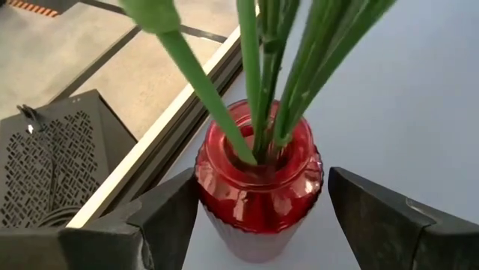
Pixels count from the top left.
### Can you tell how far the vase is from the camera, in centimeters?
roughly 8.1cm

### Compute the lateral displacement of the vase from the center of the fingertips. In centimeters, please.
0.4cm to the left

